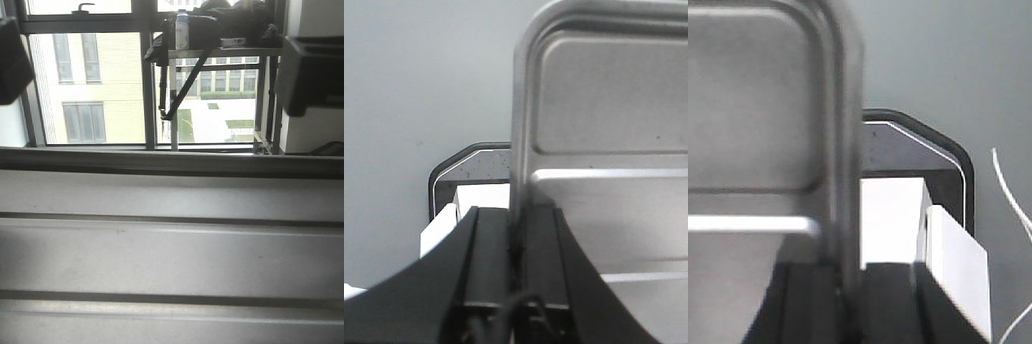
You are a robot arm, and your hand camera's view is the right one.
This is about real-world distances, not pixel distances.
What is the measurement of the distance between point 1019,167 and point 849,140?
0.99m

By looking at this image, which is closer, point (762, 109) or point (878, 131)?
point (762, 109)

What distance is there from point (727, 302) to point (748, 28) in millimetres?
68

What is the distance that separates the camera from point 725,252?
0.14m

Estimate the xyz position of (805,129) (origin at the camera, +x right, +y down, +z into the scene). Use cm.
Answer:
(-1.2, -1.0, 13.0)

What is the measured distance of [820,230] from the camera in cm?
13.5

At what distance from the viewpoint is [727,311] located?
147mm

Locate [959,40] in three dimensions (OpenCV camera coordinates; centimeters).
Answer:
(17.8, -23.5, 103.8)

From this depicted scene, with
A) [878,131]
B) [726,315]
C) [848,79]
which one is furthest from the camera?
[878,131]

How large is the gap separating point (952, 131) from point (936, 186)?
0.585 feet

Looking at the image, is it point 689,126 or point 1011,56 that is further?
point 1011,56

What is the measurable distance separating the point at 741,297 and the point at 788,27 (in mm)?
67

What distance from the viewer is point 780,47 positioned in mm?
122

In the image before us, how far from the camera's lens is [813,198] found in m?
0.14

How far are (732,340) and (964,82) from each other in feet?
3.12

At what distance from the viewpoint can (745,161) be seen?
13.4cm

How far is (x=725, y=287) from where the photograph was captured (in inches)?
5.68

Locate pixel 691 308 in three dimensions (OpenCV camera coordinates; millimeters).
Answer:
(-42, 34, 147)

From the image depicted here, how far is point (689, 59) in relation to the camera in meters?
0.12

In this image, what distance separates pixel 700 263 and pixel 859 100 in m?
0.06

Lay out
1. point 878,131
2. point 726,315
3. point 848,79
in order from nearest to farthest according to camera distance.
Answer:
point 848,79 → point 726,315 → point 878,131

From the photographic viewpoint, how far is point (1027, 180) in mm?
1074

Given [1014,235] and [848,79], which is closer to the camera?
[848,79]
